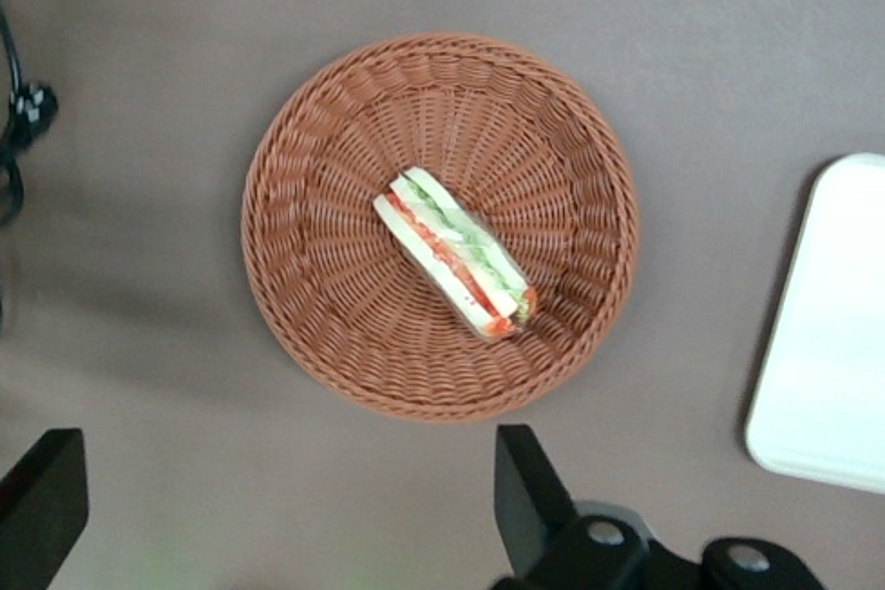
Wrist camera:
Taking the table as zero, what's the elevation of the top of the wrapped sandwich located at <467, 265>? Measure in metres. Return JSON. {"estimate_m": 0.13}
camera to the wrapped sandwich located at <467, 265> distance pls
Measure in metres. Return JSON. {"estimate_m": 0.47}
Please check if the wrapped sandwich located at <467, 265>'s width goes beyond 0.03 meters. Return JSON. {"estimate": true}
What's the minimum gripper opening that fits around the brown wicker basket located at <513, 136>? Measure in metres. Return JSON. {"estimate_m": 0.29}
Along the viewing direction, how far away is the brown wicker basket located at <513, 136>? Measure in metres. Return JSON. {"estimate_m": 0.54}
